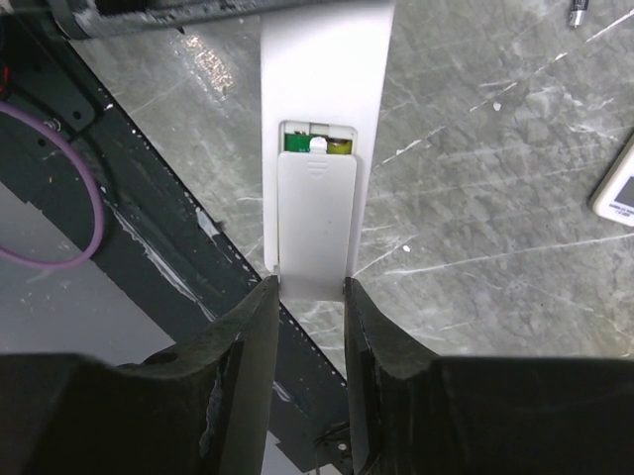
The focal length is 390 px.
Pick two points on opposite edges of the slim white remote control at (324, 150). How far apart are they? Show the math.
Actual span ≈ 3.5 cm
Edges: (262, 150), (372, 150)
Span in the image = 372 - 262 = 110 px
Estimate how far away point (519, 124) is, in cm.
32.0
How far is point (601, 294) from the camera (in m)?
0.40
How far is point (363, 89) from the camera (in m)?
0.11
